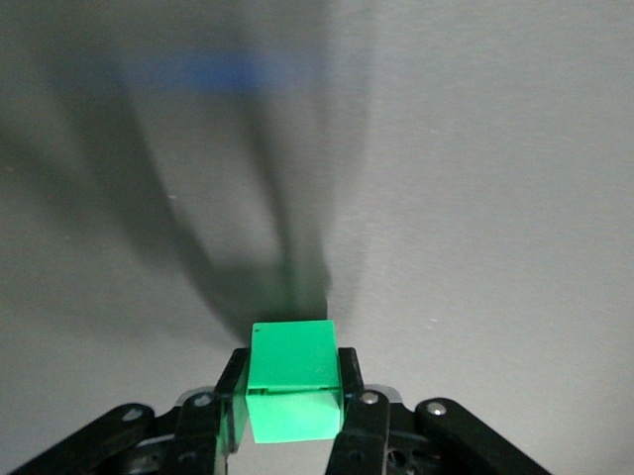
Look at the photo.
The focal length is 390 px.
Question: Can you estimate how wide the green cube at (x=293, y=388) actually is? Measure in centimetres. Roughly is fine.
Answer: 3 centimetres

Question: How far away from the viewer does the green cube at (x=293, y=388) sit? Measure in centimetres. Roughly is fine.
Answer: The camera is 14 centimetres from the green cube at (x=293, y=388).

